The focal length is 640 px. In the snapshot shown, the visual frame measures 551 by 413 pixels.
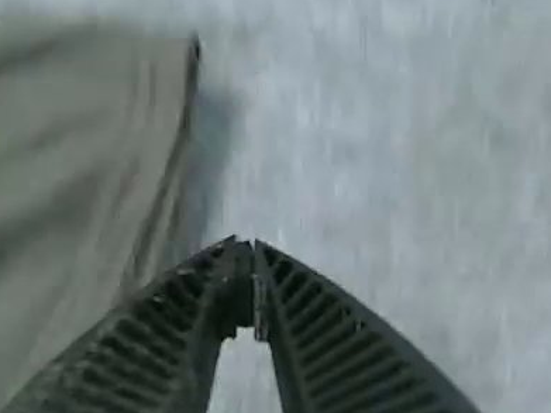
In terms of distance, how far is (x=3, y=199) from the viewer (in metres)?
0.23

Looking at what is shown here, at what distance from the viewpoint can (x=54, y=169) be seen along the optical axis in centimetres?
23.2

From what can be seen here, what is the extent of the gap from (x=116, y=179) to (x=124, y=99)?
3.0cm

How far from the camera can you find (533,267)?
0.28 m

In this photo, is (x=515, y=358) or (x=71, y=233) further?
(x=515, y=358)

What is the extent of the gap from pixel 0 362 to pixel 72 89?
10.1cm

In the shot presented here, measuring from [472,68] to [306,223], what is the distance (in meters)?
0.10

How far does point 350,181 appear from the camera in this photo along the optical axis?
0.26 metres

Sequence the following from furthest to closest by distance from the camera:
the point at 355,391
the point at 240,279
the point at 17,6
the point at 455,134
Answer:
the point at 455,134, the point at 17,6, the point at 240,279, the point at 355,391

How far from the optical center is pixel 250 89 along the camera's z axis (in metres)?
0.25

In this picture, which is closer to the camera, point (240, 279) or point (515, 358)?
point (240, 279)

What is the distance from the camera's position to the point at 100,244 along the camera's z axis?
9.21 inches

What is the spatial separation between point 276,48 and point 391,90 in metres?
0.05

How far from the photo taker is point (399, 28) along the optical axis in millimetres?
265

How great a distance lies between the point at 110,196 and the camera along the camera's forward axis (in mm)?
235

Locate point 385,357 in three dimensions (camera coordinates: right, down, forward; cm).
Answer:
(1.7, 2.3, 10.0)

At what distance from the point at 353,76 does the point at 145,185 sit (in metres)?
0.10

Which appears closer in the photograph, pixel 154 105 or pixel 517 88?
pixel 154 105

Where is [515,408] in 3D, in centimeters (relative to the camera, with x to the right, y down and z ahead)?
(10.5, 8.8, 28.5)

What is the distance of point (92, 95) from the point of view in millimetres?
235

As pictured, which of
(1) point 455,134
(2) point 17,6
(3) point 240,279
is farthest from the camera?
(1) point 455,134

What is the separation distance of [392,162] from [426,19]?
0.06 metres

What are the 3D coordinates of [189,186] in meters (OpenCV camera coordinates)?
(-0.033, -0.008, 0.249)
